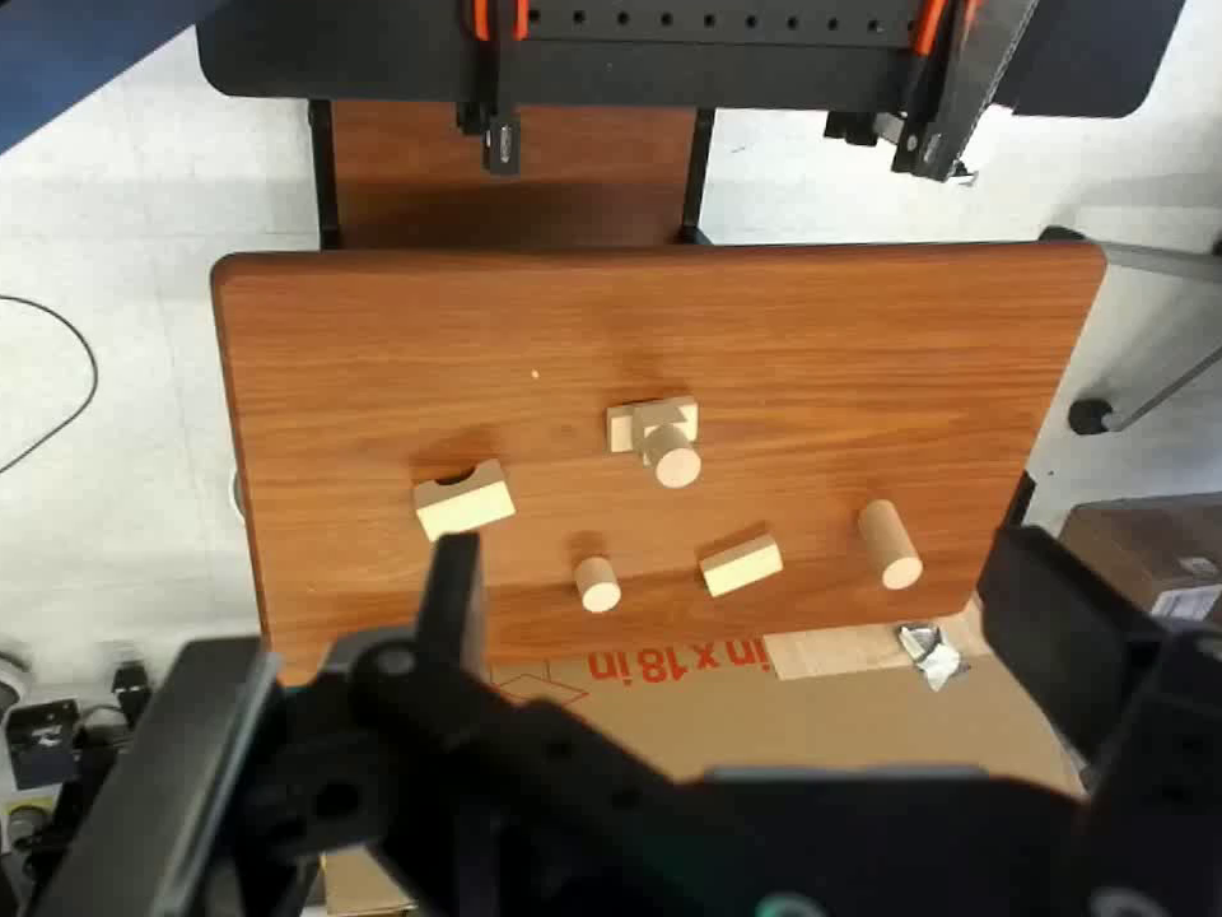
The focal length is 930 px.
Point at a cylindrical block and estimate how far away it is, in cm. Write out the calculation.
Location: (895, 558)
Edge pixels: (869, 505), (908, 585)
Apparent size = sqrt((908 - 869)^2 + (585 - 505)^2) = 89 px
Actual size: about 7.4 cm
Distance from the camera = focal length * actual size / apparent size = 930 * 7.4 / 89 = 77.3 cm
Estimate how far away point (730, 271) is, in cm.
60.4
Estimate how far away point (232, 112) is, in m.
1.186
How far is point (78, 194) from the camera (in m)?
1.202
